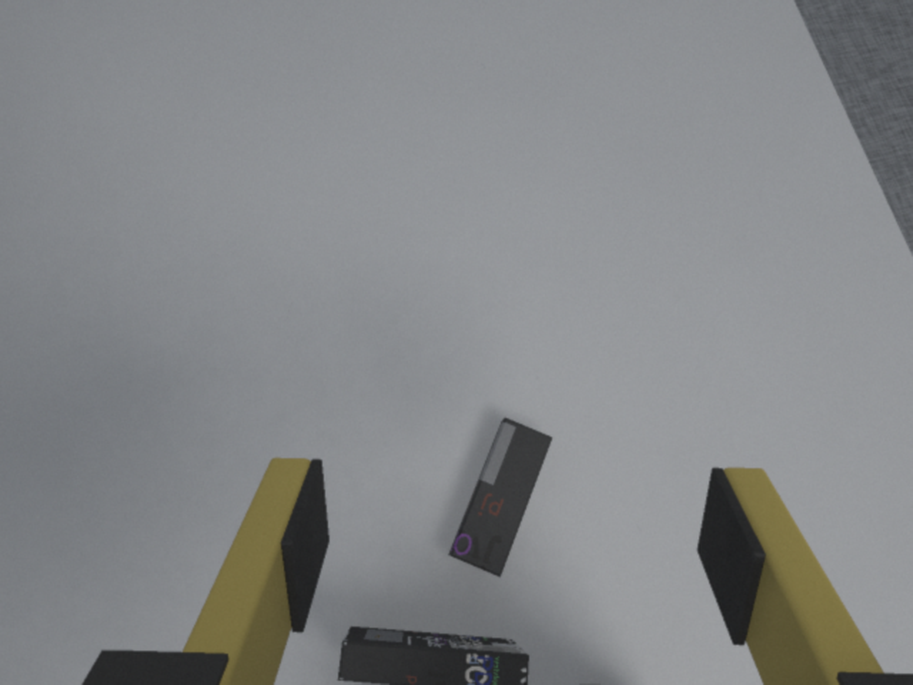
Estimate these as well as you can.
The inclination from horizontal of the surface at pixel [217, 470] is 0 degrees.
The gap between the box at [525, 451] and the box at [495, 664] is 2.1 centimetres.
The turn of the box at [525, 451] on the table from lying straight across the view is 68 degrees.
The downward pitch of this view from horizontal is 75 degrees.
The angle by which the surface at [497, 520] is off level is 0 degrees.
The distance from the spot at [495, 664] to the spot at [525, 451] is 7.3 centimetres.
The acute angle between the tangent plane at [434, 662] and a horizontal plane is 0 degrees.
